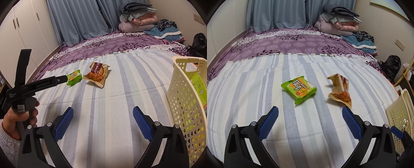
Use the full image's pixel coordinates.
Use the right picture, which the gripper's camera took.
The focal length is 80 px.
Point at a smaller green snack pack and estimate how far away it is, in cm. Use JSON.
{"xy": [299, 89], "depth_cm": 20.0}
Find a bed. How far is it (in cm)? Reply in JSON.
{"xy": [310, 129], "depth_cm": 15.8}
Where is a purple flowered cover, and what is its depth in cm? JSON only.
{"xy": [291, 43], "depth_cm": 59.8}
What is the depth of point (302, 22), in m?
0.953
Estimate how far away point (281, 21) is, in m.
0.887
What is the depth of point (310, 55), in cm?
50.0
